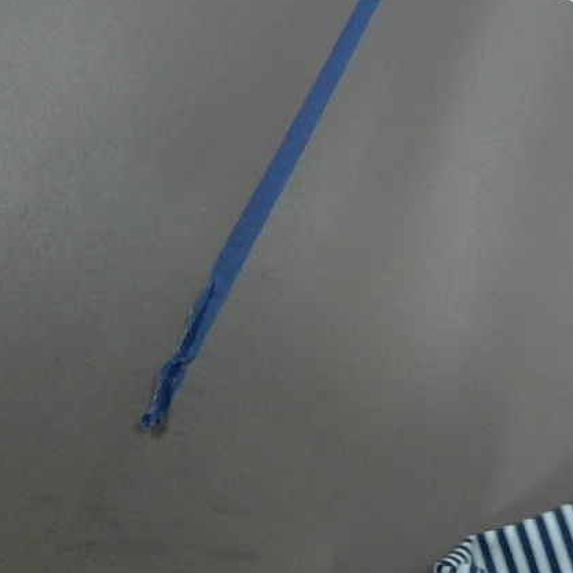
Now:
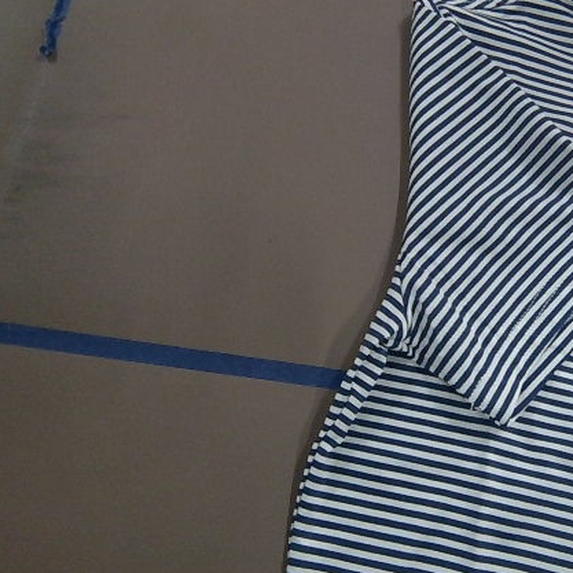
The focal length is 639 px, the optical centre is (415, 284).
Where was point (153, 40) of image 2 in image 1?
[317, 410]
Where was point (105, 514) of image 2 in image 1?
out of view
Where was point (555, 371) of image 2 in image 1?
out of view
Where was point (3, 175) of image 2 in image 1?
out of view
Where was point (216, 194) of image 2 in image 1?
out of view
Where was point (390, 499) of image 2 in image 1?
out of view
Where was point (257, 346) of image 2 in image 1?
out of view
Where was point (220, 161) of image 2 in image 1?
out of view
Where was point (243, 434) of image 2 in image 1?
out of view
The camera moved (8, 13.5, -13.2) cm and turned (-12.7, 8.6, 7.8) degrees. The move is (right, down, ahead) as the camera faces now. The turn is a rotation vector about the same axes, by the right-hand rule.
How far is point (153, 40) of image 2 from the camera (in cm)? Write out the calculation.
Match in image 1: (317, 410)
Lens distortion: small
Corrected for the turn = (317, 410) rotated by (12.7, -8.6, -7.8) degrees = (228, 288)
Parallax in y = 288 − 40 = 248 px
Pixels from centre = 288 − 284 = 4 px
Depth = (focal length × move down − pixels from centre × move ahead) / parallax = (639 × 13.5 − 4 × (-13.2)) / 248 = (8626.5 − (-52.8)) / 248 = 8679.3 / 248 = 35.0 cm
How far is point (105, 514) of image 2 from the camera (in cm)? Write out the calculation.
Match in image 1: out of view, so can't triangulate
Estimated depth ≈ 28.2 cm
